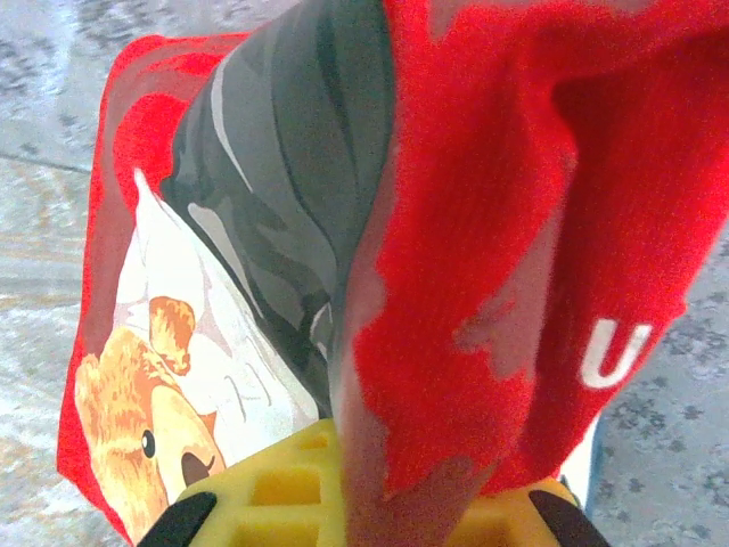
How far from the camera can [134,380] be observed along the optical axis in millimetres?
156

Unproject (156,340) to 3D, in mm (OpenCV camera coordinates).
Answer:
(-67, 21, 143)

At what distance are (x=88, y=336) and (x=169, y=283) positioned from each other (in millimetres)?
78

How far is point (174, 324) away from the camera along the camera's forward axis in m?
0.134

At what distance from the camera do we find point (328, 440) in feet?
0.265

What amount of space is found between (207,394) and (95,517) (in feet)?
0.791

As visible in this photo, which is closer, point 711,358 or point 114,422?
point 114,422

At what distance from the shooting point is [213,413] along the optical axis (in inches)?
4.91

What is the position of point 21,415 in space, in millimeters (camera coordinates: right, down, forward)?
(-224, 92, 286)

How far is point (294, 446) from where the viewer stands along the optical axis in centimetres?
7.9

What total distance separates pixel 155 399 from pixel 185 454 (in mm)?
22

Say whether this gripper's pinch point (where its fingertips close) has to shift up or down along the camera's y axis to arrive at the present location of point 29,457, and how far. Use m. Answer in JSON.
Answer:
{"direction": "down", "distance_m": 0.082}

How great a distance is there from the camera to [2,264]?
0.309 metres

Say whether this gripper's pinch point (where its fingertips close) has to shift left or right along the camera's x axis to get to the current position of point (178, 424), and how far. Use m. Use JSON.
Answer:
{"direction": "left", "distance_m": 0.060}

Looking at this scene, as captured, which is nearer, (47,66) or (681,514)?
(47,66)

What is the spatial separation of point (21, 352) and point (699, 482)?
507mm

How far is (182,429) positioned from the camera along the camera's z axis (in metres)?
0.137

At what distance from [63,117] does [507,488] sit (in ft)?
1.162

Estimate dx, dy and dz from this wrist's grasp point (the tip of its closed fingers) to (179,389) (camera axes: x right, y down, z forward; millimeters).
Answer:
(-58, 0, 43)

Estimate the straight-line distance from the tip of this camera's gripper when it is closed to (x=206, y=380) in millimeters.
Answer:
56

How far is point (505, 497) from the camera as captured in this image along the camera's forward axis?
6.2 cm

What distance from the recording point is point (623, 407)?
1.336ft

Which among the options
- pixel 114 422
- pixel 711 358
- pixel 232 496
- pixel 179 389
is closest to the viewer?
pixel 232 496

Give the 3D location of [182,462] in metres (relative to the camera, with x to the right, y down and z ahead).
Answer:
(-0.058, 0.059, 0.139)

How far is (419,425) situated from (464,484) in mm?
11

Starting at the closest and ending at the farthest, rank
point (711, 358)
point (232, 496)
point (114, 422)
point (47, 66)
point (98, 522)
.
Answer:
point (232, 496)
point (114, 422)
point (47, 66)
point (98, 522)
point (711, 358)

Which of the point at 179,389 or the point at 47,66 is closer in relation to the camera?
the point at 179,389
